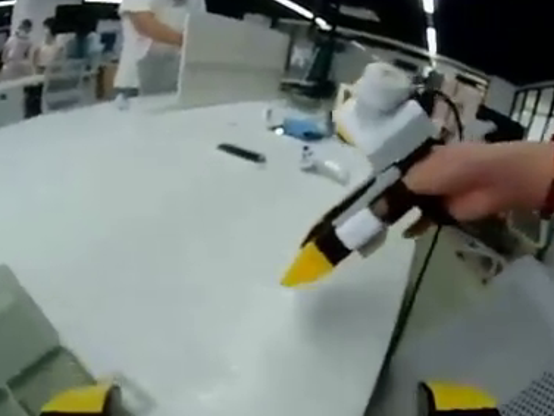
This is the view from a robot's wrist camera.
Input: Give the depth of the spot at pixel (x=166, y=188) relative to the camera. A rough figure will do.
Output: 19 inches
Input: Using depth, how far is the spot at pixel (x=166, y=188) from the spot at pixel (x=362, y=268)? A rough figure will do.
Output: 12 inches
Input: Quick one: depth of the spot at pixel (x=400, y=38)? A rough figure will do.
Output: 172 inches
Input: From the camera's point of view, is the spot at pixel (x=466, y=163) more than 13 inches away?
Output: no
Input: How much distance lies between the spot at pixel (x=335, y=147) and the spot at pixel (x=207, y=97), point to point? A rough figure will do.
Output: 21 inches
